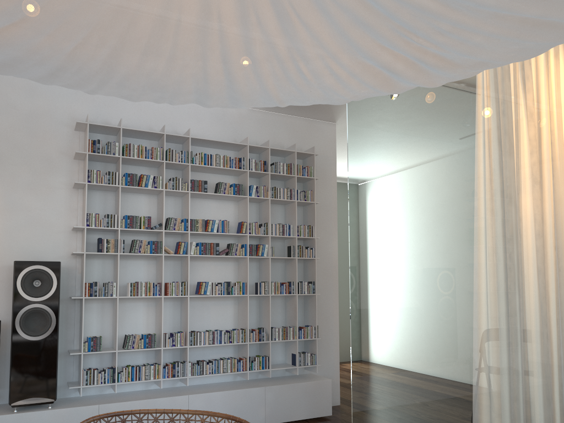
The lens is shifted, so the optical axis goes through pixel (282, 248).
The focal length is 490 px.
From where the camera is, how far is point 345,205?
300 inches

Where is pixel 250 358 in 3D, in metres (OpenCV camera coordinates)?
(-0.27, 0.93, 4.11)

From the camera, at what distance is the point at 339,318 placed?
7.42 metres

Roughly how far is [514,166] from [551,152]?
0.12 metres

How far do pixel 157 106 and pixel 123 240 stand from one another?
1.23 m

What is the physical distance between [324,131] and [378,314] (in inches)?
126

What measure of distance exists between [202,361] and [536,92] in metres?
3.18

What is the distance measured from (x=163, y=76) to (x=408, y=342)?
145cm

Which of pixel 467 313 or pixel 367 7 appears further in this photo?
pixel 467 313

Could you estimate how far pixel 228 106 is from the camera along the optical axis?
935 millimetres

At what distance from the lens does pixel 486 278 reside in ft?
5.03

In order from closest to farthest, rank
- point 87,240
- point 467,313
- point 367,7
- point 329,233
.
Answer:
point 367,7 → point 467,313 → point 87,240 → point 329,233

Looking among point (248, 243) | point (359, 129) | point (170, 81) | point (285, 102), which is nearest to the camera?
point (170, 81)

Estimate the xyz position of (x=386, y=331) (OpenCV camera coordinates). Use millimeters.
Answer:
(420, 337, 1958)

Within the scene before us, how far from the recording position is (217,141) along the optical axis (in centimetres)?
411

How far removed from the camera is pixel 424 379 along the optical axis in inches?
69.3

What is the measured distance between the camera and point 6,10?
52 cm

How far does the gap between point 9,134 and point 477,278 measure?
11.4 feet

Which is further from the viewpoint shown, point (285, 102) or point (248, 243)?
point (248, 243)

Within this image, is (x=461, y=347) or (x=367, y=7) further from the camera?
(x=461, y=347)

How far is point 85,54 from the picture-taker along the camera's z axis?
0.63 m

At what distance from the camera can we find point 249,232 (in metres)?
4.18

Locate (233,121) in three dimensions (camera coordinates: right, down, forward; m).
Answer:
(-0.44, -1.15, 4.42)
